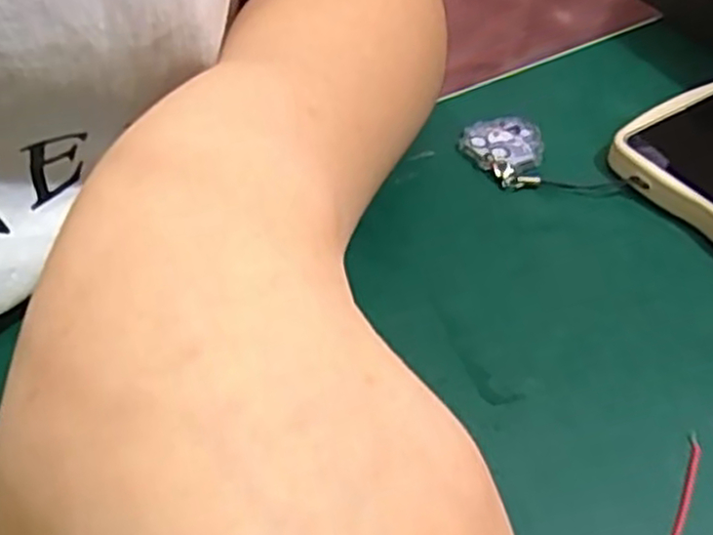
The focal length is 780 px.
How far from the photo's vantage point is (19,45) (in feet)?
0.613

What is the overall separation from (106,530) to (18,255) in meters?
0.148

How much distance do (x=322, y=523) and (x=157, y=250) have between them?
49 millimetres

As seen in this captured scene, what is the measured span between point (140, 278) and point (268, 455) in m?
0.034

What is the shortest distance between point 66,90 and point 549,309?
16.9 cm

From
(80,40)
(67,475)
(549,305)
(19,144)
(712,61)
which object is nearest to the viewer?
(67,475)

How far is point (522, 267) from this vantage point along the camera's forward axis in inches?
11.10

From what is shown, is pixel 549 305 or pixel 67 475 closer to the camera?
pixel 67 475

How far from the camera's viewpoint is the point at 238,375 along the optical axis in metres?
0.116

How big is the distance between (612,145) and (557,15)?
261mm

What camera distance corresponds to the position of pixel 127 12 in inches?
8.10

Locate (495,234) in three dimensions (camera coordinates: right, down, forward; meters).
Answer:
(0.051, -0.012, 0.291)

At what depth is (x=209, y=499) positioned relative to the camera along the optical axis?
4.23 inches

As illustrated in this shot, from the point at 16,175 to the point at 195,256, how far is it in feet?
0.436

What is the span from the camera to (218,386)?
11.5 cm

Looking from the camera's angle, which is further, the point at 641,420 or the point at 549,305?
the point at 549,305

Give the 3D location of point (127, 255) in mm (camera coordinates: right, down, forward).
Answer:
(-37, -2, 123)

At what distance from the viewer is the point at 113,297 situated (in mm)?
119

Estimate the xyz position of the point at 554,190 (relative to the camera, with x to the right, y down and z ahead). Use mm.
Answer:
(73, -29, 297)

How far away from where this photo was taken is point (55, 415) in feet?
0.375

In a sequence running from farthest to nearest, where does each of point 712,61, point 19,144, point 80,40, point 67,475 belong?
point 712,61 → point 19,144 → point 80,40 → point 67,475

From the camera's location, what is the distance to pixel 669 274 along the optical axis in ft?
0.889

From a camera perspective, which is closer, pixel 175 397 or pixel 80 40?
pixel 175 397
